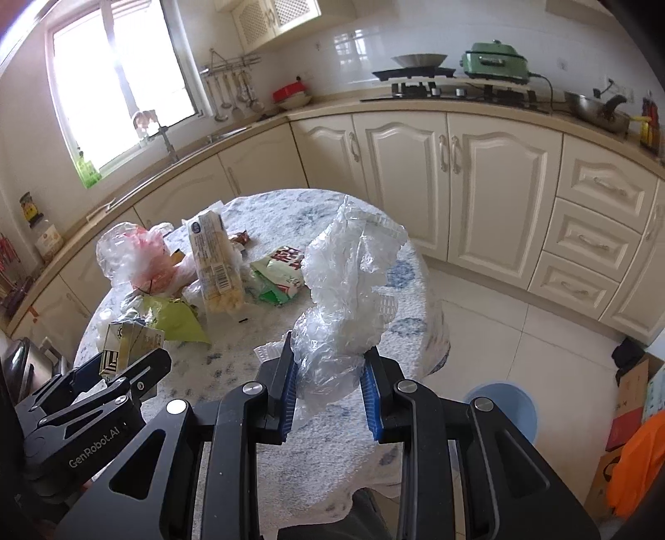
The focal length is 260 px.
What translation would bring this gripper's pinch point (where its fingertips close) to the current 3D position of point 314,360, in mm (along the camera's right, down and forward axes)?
(-6, -3, -36)

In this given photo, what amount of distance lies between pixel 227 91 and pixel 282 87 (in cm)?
42.6

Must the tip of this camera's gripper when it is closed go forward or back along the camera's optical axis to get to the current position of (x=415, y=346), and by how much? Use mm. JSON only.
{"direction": "forward", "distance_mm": 43}

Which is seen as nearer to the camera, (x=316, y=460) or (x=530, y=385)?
(x=316, y=460)

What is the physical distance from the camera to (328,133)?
0.995 m

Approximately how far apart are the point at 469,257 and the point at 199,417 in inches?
41.89

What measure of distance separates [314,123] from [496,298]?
1089mm

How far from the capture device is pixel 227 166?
960 millimetres

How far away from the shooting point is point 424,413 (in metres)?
0.064

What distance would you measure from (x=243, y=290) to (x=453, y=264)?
39.82 inches

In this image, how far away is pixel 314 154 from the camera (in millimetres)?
1137

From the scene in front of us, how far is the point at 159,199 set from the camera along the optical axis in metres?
0.796

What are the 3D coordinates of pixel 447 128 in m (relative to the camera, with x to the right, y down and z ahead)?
(0.383, -0.458, 0.651)

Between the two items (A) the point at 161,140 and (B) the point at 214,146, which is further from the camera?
(A) the point at 161,140

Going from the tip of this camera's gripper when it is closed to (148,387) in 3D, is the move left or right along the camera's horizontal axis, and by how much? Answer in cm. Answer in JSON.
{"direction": "left", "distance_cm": 9.8}

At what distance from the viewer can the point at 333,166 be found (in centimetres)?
111.4

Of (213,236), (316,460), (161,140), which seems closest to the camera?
(316,460)

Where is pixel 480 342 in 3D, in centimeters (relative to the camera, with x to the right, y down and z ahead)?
(56.5, 25.3, 79.5)

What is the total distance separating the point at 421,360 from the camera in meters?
0.166

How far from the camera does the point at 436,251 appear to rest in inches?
40.52

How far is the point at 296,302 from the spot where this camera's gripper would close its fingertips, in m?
0.109

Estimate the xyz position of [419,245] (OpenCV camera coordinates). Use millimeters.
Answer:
(412, -121, 1078)

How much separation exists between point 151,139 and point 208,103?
410 mm

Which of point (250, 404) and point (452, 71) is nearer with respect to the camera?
point (250, 404)

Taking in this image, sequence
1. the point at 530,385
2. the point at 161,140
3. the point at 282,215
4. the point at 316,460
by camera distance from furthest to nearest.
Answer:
1. the point at 161,140
2. the point at 530,385
3. the point at 282,215
4. the point at 316,460

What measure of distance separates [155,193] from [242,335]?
0.870 m

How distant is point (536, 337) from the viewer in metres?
0.715
